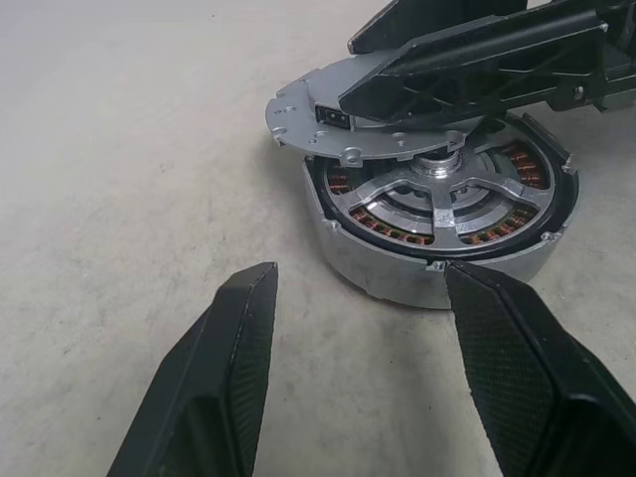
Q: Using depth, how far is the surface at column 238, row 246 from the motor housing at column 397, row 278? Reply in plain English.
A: Between the surface at column 238, row 246 and the motor housing at column 397, row 278, the distance is 6.4 centimeters.
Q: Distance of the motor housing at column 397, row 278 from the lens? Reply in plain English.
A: Looking through the camera, the motor housing at column 397, row 278 is about 11.8 centimeters away.
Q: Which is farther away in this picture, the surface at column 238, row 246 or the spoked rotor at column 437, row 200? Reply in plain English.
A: Measured from the camera, the farther of the surface at column 238, row 246 and the spoked rotor at column 437, row 200 is the surface at column 238, row 246.
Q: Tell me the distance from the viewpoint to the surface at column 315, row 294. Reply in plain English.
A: The surface at column 315, row 294 sits 13.3 centimeters from the camera.
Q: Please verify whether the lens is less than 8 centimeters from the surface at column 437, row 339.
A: No.
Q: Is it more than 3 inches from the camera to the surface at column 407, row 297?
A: Yes.
